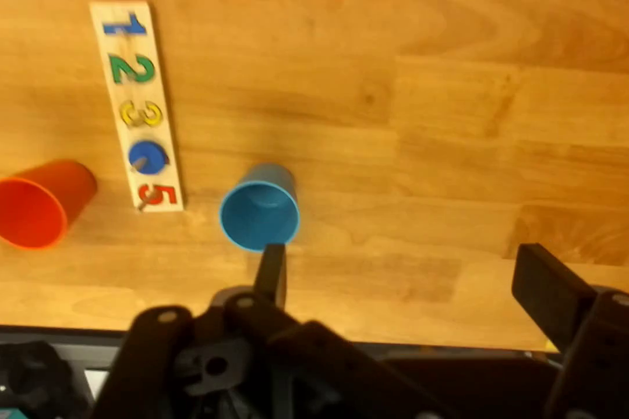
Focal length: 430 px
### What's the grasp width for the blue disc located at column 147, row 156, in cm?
3.8 centimetres

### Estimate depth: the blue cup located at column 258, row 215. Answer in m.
0.461 metres

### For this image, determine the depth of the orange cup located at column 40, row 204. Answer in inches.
18.0 inches

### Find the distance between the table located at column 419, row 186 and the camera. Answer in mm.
480 millimetres

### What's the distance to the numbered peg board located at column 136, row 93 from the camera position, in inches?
16.7 inches

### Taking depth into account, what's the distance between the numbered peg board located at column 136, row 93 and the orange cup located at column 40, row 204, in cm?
16.3 centimetres

